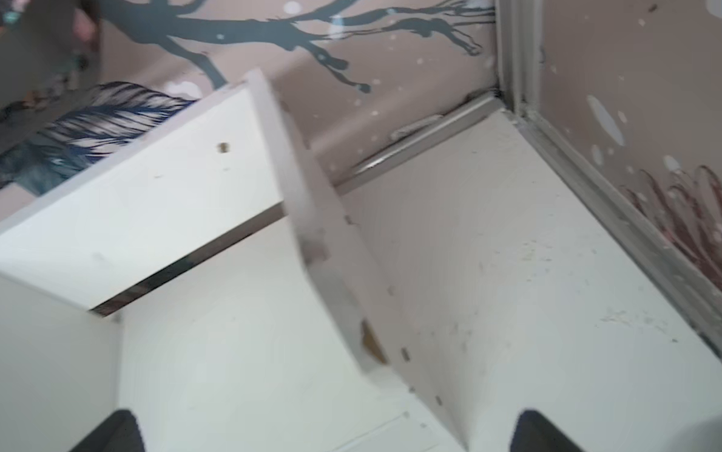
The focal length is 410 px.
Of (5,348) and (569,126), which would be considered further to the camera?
(569,126)

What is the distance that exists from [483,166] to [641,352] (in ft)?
0.859

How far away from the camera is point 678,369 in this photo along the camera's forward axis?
415 millimetres

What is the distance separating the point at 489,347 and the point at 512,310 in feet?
0.156

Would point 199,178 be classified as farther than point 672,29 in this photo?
No

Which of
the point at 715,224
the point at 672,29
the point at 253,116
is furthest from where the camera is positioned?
the point at 715,224

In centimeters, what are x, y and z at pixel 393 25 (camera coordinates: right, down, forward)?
(4.1, -25.2, 53.9)

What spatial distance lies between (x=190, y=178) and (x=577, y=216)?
45.2 centimetres

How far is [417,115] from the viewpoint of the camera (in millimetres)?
661

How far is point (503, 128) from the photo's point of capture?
0.597 metres

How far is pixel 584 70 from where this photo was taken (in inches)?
19.72

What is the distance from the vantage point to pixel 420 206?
576 mm

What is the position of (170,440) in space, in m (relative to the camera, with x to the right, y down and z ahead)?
(-0.122, 0.127, 0.258)

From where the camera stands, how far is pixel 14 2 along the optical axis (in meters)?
0.249

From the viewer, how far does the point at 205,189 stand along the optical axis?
237 mm

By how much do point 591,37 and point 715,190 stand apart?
0.185 m

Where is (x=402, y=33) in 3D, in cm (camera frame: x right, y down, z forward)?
(5.5, -24.7, 55.2)

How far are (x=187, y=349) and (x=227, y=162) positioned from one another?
0.447 feet

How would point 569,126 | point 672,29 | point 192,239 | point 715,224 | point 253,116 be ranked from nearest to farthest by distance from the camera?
point 253,116 < point 192,239 < point 672,29 < point 715,224 < point 569,126

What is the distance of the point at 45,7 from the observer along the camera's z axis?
0.241 metres

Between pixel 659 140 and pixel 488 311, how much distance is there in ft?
0.789

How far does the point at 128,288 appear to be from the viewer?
0.294 m

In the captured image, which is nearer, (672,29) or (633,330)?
(672,29)
